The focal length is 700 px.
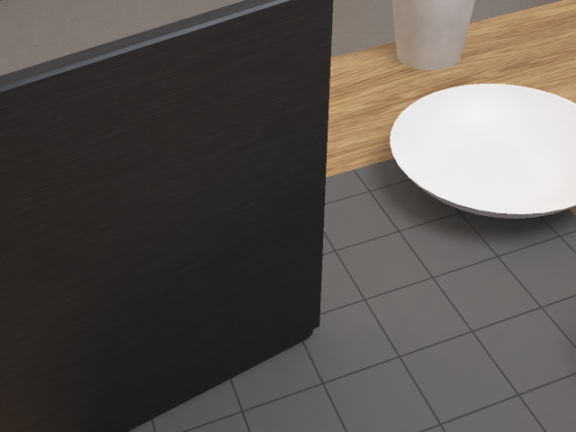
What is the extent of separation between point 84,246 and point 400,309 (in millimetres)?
225

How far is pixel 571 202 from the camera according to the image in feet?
1.555

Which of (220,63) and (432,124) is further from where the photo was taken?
(432,124)

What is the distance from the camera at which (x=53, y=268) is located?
0.277m

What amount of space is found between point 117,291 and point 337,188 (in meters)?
0.257

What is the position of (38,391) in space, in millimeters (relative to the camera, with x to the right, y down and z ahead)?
(-114, 80, 321)

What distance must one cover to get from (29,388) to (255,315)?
118mm

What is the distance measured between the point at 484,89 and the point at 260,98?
1.119ft

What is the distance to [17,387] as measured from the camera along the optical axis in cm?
31.1

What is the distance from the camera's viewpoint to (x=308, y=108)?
0.966 feet

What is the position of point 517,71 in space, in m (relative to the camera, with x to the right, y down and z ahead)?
(0.209, -0.132, 0.640)

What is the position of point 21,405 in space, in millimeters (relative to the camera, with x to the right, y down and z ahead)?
(-122, 87, 320)

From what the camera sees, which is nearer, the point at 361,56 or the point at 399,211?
the point at 399,211

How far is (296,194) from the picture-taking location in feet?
1.075

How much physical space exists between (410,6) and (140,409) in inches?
16.33

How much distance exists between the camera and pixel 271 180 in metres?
0.312

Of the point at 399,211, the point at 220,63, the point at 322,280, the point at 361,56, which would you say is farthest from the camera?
the point at 361,56

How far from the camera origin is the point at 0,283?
0.267 meters

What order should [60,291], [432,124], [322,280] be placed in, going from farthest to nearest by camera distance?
[432,124] > [322,280] > [60,291]

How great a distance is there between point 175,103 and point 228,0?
102.22 inches

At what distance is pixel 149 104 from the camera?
250mm

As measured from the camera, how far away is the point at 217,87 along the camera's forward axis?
26.2cm

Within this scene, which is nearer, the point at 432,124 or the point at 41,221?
the point at 41,221
